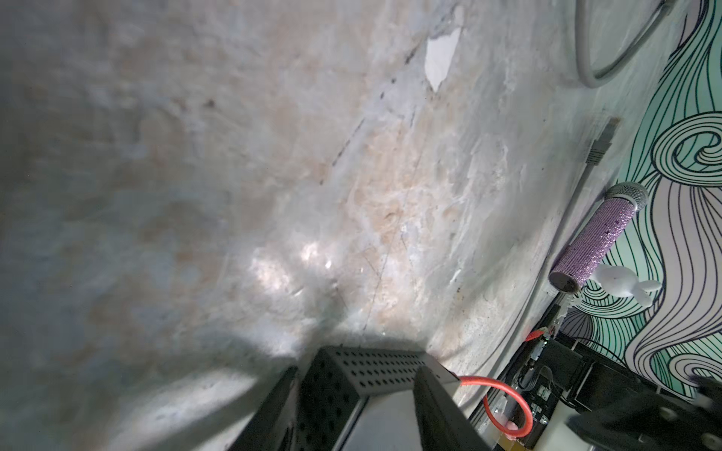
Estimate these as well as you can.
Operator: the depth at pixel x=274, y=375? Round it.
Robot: roughly 9 cm
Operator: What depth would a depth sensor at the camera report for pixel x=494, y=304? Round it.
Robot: roughly 24 cm
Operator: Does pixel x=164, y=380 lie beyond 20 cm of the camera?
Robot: no
